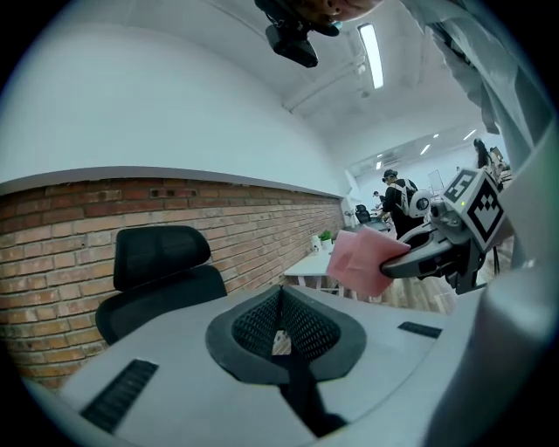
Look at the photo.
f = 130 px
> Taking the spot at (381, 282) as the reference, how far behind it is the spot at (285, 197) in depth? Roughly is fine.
1.2 metres.
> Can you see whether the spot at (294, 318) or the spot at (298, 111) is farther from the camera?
The spot at (298, 111).
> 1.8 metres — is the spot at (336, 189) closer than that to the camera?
No.
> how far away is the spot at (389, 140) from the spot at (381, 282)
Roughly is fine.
3.6 metres.
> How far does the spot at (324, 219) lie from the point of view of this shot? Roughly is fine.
2.1 metres.
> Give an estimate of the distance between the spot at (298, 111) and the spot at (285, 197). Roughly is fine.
2.4 metres.
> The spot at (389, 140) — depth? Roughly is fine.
2.1 metres.
